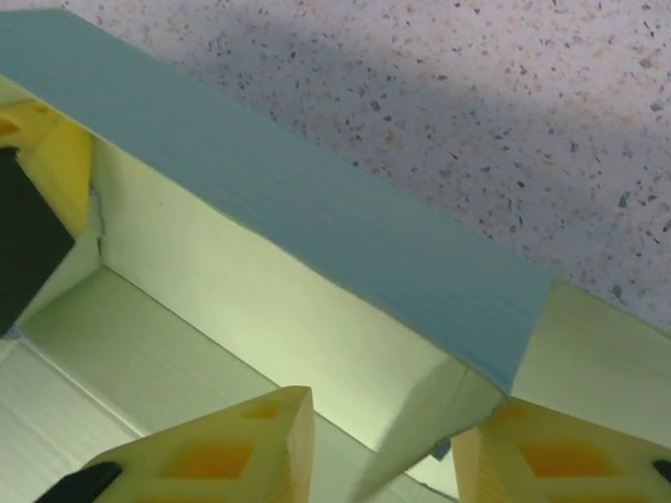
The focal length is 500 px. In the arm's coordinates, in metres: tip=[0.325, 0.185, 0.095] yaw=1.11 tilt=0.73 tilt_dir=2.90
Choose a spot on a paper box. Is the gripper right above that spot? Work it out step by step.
Paper box: pixel (241, 266)
Where the gripper would land: (427, 384)
Offset right in the picture ≈ -0.052 m
Offset up in the picture ≈ 0.037 m
Picture right, in the arm's axes = (cos(yaw), sin(yaw)) = (cos(1.11), sin(1.11)) = (0.445, 0.896)
Picture up, in the arm's axes = (-sin(yaw), cos(yaw)) = (-0.896, 0.445)
Move = offset right × picture right + offset up × picture up = -0.052 × (0.445, 0.896) + 0.037 × (-0.896, 0.445) = (-0.056, -0.030) m
Goal = tip + move = (0.325, 0.185) + (-0.056, -0.030) = (0.269, 0.155) m
Distance to move = √((-0.056)² + (-0.030)²) = 0.064 m
Lined up (within 0.02 m)? 0.064 ≥ 0.02, so no
